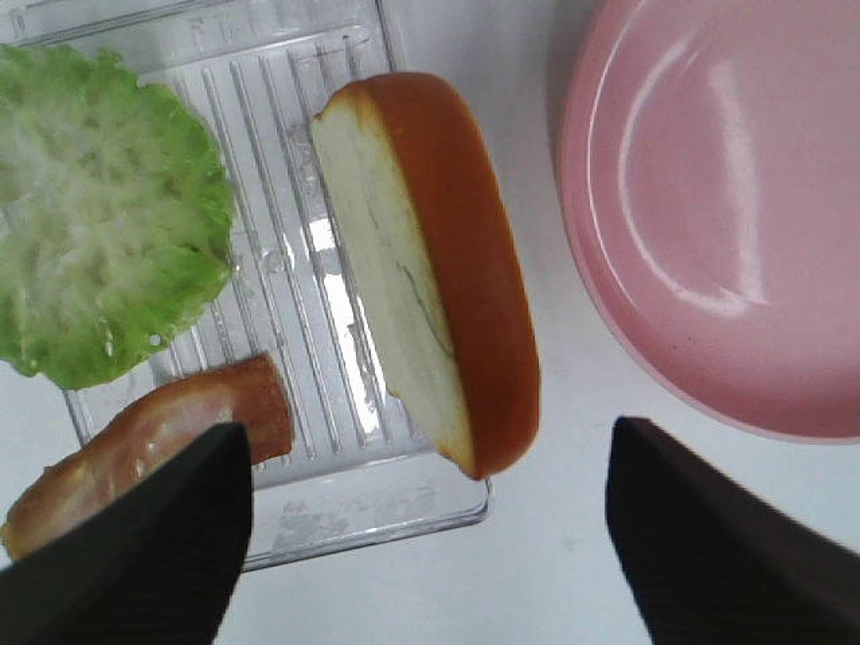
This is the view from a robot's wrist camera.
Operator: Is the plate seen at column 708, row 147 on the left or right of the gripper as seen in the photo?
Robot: Right
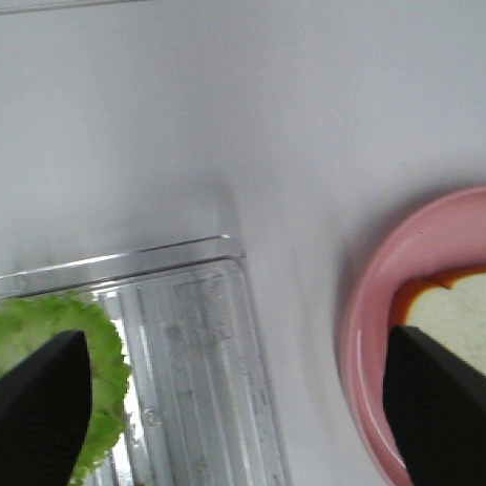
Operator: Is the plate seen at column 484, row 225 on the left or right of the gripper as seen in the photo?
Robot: Right
